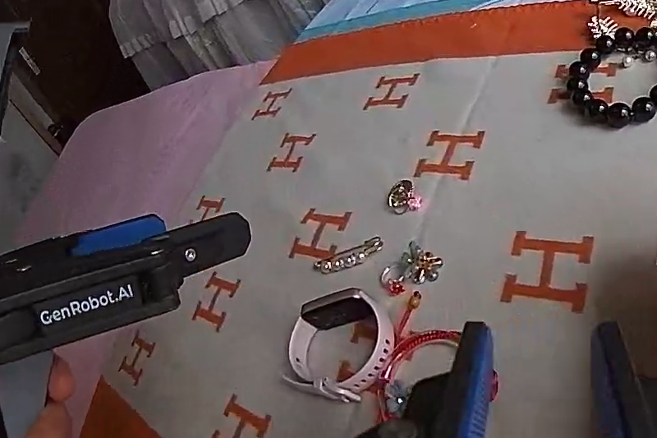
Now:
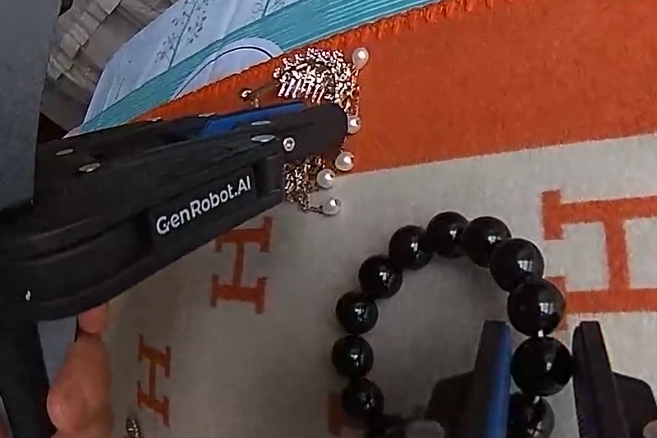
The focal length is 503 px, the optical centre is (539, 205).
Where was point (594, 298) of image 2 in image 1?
out of view
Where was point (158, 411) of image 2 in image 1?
[451, 173]
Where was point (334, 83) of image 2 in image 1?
out of view
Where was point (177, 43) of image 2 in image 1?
out of view
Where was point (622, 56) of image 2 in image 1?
out of view
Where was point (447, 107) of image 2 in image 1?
out of view
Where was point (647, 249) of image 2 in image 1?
out of view
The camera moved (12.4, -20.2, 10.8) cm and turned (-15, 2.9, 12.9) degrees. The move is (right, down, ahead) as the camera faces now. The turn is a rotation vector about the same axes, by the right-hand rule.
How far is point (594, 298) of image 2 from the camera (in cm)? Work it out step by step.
Same point in image 1: out of view, so can't triangulate
Depth ≈ 14.4 cm
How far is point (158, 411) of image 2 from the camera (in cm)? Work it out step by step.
Same point in image 1: (451, 173)
Lens distortion: too large to triangulate
Depth ≈ 20.1 cm
